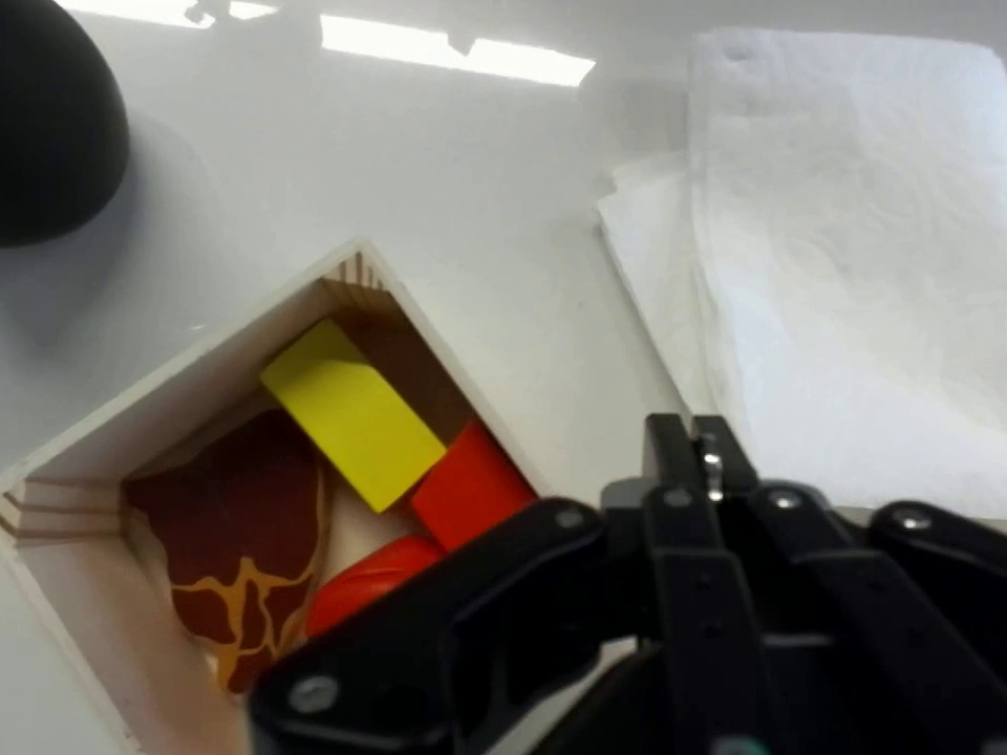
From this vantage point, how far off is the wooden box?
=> That's 8.9 inches.
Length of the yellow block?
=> My estimate is 2.3 inches.
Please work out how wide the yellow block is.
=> Looks like 1.2 inches.
